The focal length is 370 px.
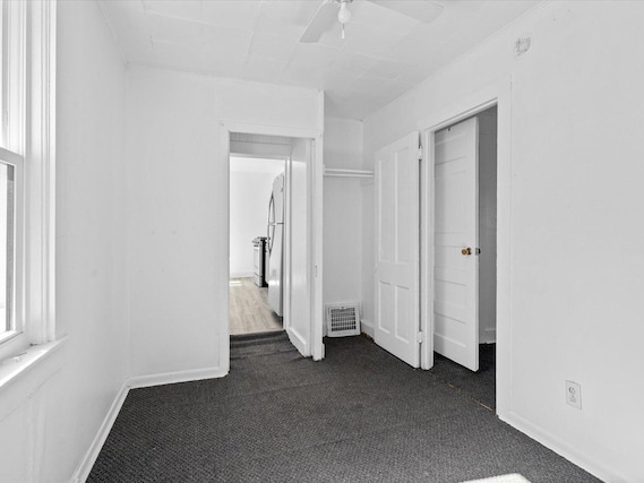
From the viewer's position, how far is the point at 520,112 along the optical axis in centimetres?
211

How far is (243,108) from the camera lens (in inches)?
120

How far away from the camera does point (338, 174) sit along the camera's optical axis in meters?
3.73

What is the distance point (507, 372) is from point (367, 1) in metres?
2.26

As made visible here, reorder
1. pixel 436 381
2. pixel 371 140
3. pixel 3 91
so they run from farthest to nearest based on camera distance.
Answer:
pixel 371 140
pixel 436 381
pixel 3 91

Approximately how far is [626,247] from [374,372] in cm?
195

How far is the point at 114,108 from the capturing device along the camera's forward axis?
7.82 feet

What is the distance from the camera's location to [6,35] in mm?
1247

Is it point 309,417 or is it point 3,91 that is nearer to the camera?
point 3,91

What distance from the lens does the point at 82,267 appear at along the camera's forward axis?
1.73 m

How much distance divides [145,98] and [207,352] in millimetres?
2007

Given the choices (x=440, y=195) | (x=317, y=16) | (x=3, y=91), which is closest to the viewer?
(x=3, y=91)

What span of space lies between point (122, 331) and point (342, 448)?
1.74 metres

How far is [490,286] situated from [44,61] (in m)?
3.76

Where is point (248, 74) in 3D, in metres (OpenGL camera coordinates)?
(-0.58, 1.32, -2.90)

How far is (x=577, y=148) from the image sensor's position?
1.80 m

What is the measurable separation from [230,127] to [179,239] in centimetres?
99

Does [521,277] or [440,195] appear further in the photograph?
[440,195]

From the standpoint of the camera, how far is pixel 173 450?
192 cm

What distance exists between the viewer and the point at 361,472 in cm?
173

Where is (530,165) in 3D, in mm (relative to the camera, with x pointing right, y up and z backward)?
(1171, 426, -2053)

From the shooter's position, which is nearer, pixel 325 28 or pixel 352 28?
pixel 325 28

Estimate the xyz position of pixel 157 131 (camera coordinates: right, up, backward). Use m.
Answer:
(-1.25, 0.83, -2.81)
